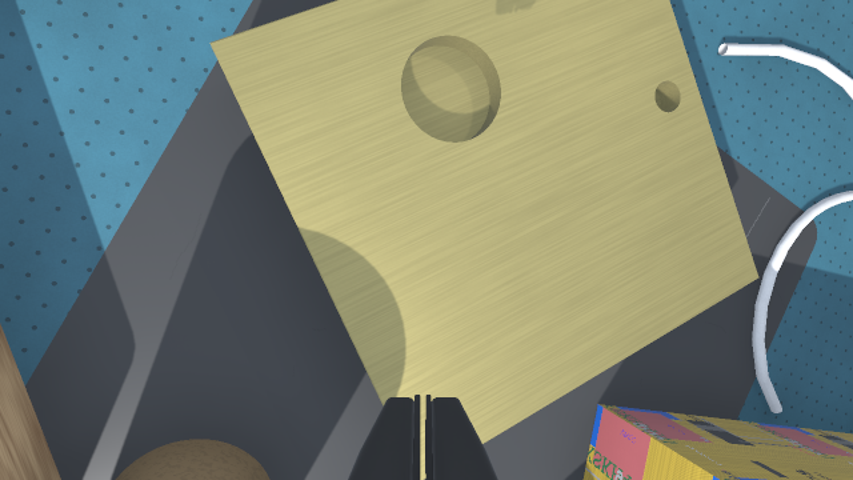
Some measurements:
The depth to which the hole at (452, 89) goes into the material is 0.5 inches.
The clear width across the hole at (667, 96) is 0.6 inches.
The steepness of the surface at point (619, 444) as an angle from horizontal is 90 degrees.
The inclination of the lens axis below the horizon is 74 degrees.
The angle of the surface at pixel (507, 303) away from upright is 90 degrees.
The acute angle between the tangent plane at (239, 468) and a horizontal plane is 87 degrees.
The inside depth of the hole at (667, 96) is 0.5 inches.
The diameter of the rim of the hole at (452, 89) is 1.7 inches.
